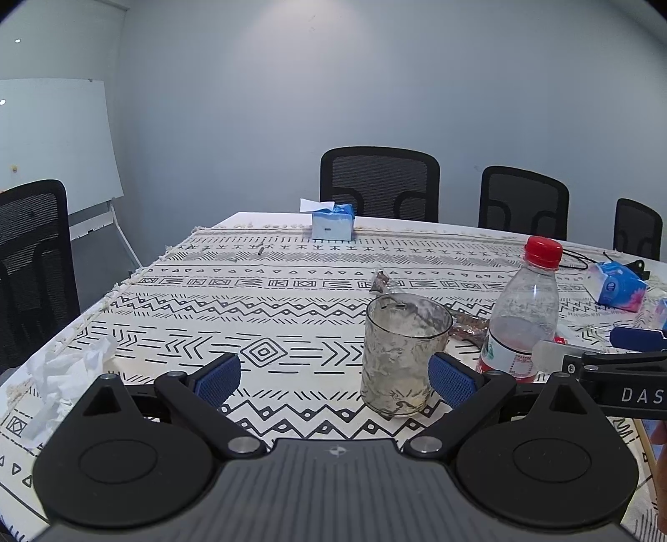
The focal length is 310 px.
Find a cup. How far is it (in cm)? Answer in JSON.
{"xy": [394, 377], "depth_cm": 25.4}
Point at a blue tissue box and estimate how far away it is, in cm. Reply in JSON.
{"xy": [334, 224], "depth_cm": 75.9}
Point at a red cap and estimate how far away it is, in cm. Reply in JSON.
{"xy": [542, 251], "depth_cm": 20.4}
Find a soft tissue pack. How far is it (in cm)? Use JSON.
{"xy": [603, 277], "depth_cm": 47.5}
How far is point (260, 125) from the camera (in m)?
1.606
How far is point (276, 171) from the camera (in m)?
1.711
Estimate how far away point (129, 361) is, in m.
0.313
